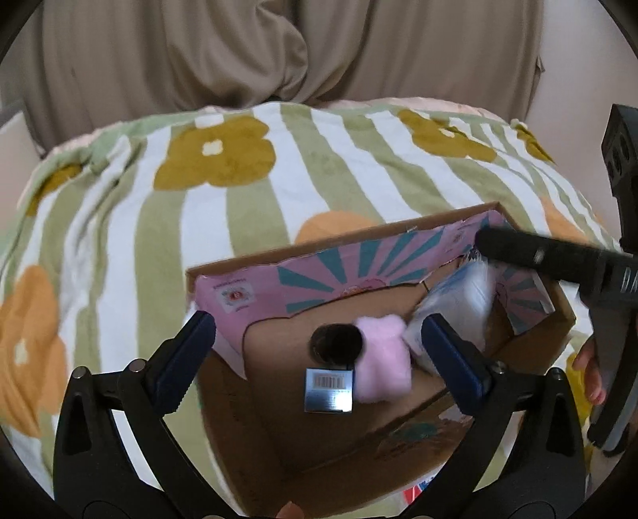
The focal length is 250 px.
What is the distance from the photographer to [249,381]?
0.193 meters

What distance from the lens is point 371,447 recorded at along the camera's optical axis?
0.146 meters

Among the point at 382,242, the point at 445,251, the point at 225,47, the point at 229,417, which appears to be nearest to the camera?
the point at 229,417

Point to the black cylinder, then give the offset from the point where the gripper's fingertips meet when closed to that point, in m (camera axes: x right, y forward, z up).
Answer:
[337,343], offset (0.015, 0.060, -0.048)

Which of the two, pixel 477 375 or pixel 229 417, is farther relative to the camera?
pixel 229 417

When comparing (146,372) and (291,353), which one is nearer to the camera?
(146,372)

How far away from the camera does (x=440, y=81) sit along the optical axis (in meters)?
0.711

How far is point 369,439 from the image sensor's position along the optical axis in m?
0.164

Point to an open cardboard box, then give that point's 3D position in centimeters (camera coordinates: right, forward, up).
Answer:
(279,256), at (-2.7, 16.9, -0.9)

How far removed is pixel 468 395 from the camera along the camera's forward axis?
6.1 cm

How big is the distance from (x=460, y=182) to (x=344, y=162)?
0.721 ft

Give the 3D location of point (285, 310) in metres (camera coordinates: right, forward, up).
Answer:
(-0.031, 0.219, -0.062)

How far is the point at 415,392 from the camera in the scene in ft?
0.630

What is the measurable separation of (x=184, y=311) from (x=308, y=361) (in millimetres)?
144

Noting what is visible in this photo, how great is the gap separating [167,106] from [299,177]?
1.940 ft

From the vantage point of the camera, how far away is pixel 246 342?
0.702ft

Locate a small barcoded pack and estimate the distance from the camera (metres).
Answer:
(329, 389), 0.166 metres

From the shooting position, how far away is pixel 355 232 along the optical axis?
181 millimetres

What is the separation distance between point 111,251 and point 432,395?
44.5 centimetres

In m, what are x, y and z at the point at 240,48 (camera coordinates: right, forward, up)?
(-0.209, 0.473, 0.512)
